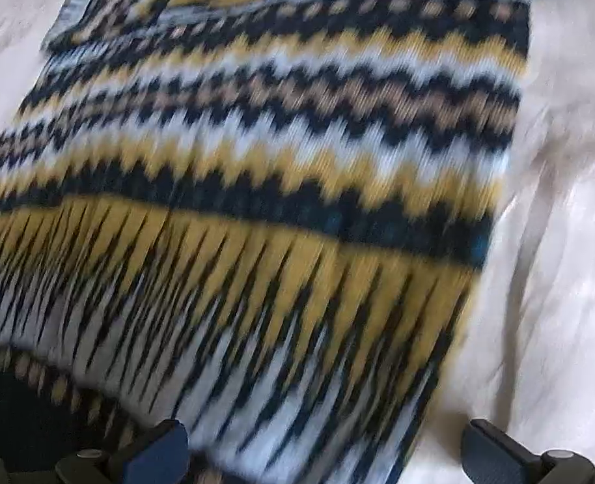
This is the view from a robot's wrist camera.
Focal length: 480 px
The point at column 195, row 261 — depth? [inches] 7.6 in
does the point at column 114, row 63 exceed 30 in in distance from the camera nope
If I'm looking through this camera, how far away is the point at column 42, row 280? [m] 0.231 m
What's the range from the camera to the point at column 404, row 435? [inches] 5.2 in
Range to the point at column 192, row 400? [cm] 16.7 cm
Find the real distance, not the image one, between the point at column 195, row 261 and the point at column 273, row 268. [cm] 3.6 cm
